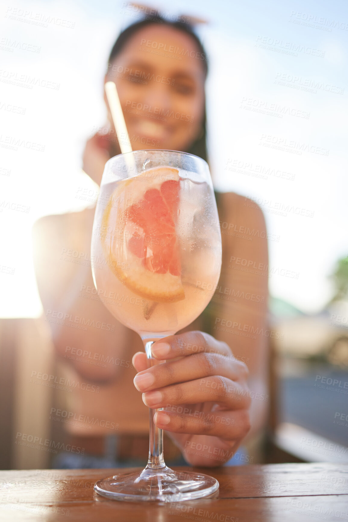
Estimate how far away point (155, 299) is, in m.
0.442
